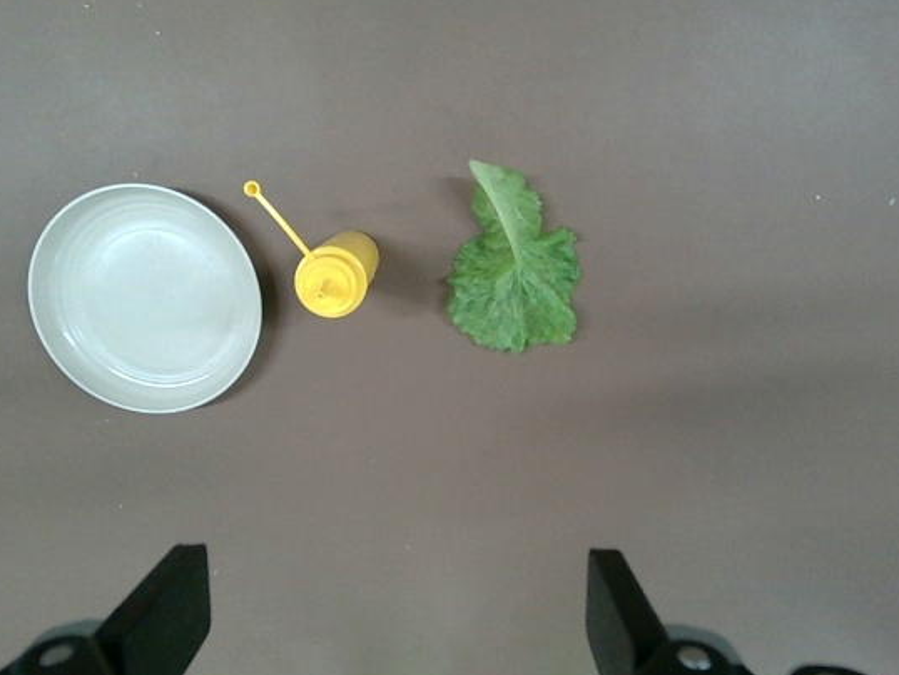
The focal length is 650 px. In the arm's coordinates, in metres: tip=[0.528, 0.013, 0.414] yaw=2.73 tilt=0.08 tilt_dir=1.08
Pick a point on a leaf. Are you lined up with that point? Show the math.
Leaf: at (515, 276)
Where the gripper would land: (432, 303)
Offset right in the picture: about 0.069 m
Offset up in the picture: about 0.026 m
Picture right, in the arm's axes = (cos(yaw), sin(yaw)) = (cos(2.73), sin(2.73)) = (-0.916, 0.400)
Picture up, in the arm's axes = (-sin(yaw), cos(yaw)) = (-0.400, -0.916)
Move = offset right * picture right + offset up * picture up = 0.069 * (-0.916, 0.400) + 0.026 * (-0.400, -0.916) = (-0.074, 0.004) m
Goal = tip + move = (0.528, 0.013) + (-0.074, 0.004) = (0.454, 0.017) m
Length of the move = sqrt((-0.074)^2 + 0.004^2) = 0.074 m
Lined up (within 0.02 m)? 0.074 >= 0.02, so no
